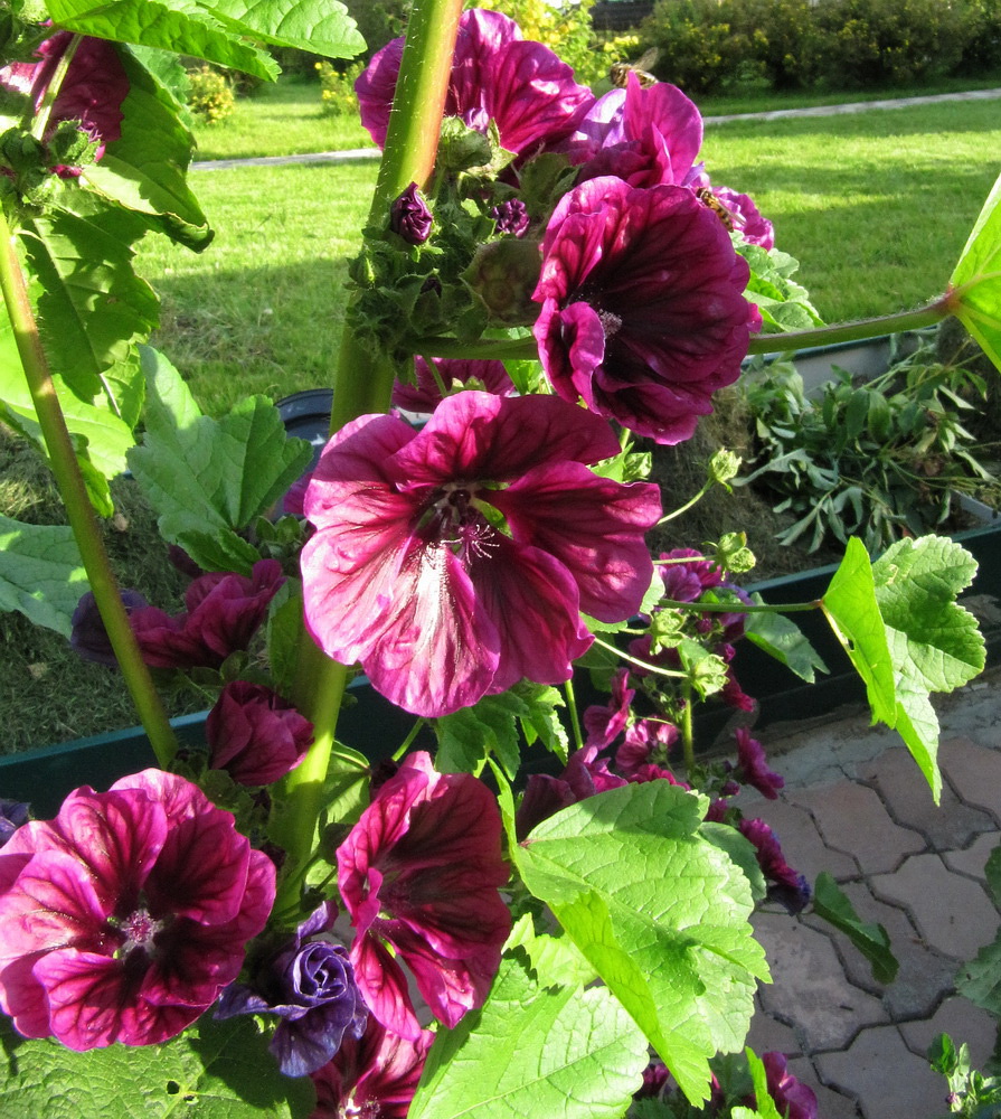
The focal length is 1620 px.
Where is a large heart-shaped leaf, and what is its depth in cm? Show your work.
Position in the image: (211, 466)
Edge pixels: (147, 347), (254, 557)
Apparent size = sqrt((254 - 147)^2 + (557 - 347)^2) = 236 px
Actual size ≈ 6.3 cm
Depth = focal length * actual size / apparent size = 1620 * 6.3 / 236 = 43.2 cm
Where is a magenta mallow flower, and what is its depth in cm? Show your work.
Position in the image: (460, 556)
Edge pixels: (305, 600), (654, 489)
Apparent size = sqrt((654 - 305)^2 + (600 - 489)^2) = 366 px
Actual size ≈ 7.2 cm
Depth = focal length * actual size / apparent size = 1620 * 7.2 / 366 = 31.9 cm
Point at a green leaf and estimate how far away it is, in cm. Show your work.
Position in the image: (653, 918)
Edge pixels: (588, 799), (729, 1050)
Apparent size = sqrt((729 - 588)^2 + (1050 - 799)^2) = 288 px
Actual size ≈ 6.5 cm
Depth = focal length * actual size / apparent size = 1620 * 6.5 / 288 = 36.6 cm
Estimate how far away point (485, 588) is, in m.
0.329
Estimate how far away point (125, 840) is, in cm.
32.5
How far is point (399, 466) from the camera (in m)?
0.308
